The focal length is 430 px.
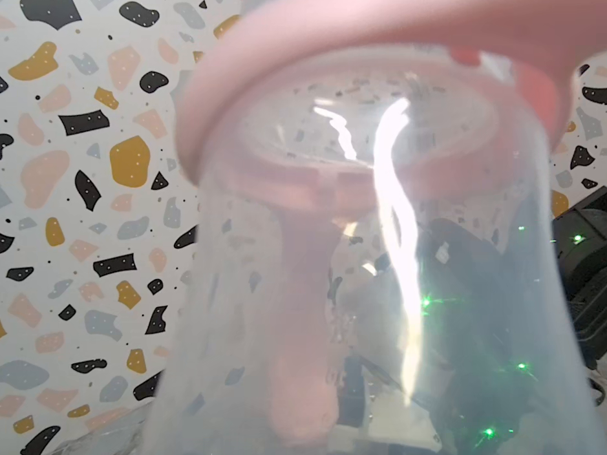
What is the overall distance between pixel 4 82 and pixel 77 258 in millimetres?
212

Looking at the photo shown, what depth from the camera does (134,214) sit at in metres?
0.646

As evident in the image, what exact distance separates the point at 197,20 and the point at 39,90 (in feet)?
0.716

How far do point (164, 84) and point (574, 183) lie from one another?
0.700m

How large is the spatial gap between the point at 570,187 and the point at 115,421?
32.11 inches

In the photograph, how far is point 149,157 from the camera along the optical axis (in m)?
0.641

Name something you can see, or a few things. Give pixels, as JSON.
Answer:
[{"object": "pink two-handled ring", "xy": [353, 38]}]

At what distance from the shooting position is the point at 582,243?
0.256 meters

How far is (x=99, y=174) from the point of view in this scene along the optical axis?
0.612 meters

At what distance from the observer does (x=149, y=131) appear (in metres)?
0.634

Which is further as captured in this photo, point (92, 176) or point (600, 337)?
point (92, 176)

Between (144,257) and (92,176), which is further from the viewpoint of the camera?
(144,257)

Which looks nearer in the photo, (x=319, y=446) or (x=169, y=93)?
(x=319, y=446)

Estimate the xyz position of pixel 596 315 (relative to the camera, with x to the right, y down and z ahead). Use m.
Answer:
(0.177, 0.049, 0.239)

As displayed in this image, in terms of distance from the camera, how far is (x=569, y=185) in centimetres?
73.5

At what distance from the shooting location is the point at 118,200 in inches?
24.88

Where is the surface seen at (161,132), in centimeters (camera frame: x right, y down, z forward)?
(-19.5, -12.6, 64.4)

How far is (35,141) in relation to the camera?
0.567 metres
